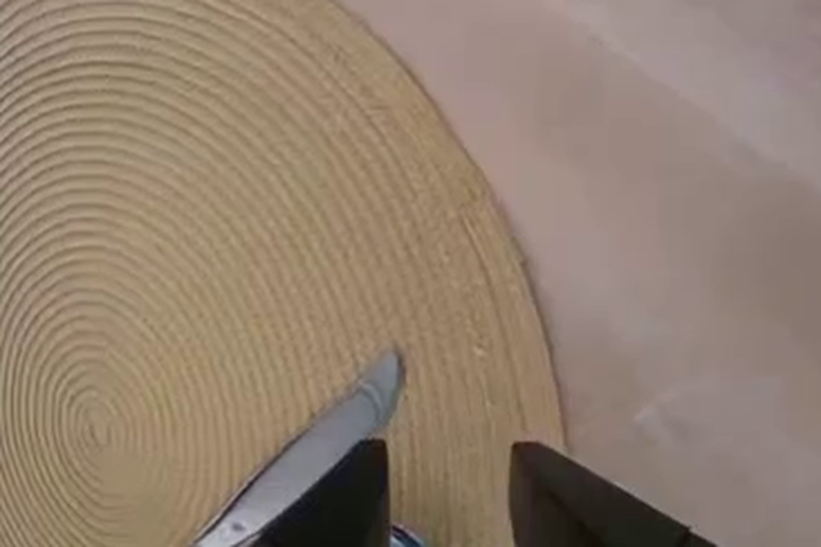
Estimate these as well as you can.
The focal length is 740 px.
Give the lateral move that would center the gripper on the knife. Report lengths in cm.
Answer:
Left: 2.1 centimeters.
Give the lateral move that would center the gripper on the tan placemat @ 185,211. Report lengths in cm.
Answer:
Left: 8.2 centimeters.
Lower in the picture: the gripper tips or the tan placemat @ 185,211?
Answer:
The gripper tips.
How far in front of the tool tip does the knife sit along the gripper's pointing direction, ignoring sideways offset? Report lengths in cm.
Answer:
11.2 centimeters.
